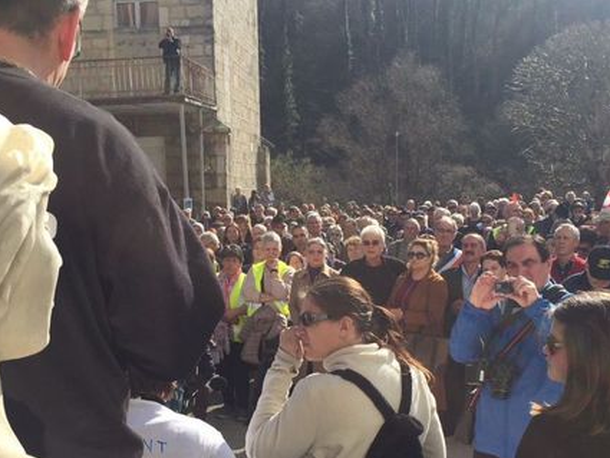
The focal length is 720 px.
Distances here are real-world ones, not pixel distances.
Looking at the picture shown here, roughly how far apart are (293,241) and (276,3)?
133 feet

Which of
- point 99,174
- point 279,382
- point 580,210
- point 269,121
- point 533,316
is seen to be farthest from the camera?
point 269,121

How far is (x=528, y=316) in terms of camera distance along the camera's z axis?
3.60 meters

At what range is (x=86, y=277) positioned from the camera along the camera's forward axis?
50.4 inches

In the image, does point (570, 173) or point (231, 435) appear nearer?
point (231, 435)

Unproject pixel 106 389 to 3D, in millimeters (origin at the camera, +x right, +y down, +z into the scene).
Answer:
(-356, 288, 1294)

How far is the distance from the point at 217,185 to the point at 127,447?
18073 mm

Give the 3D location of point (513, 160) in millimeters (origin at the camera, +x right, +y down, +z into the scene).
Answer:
(11152, -3699, 39015)

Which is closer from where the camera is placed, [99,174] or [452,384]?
[99,174]

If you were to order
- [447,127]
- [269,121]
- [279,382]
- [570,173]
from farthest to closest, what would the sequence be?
[269,121], [447,127], [570,173], [279,382]

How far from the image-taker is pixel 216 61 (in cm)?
1866

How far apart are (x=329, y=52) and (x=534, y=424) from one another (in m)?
44.8

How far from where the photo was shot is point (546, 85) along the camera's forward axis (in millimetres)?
29895

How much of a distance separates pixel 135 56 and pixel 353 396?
17.1m

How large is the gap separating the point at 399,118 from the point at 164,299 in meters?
34.5

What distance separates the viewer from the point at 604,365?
2458 mm

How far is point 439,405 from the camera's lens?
5811 mm

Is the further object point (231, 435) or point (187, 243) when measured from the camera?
point (231, 435)

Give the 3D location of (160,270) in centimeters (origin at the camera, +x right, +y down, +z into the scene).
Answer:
(-26, 7, 128)

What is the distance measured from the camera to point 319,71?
45.4 m

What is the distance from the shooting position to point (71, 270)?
4.15 feet

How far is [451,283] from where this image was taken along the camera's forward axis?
6.11 metres

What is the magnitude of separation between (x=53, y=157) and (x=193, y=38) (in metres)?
17.9
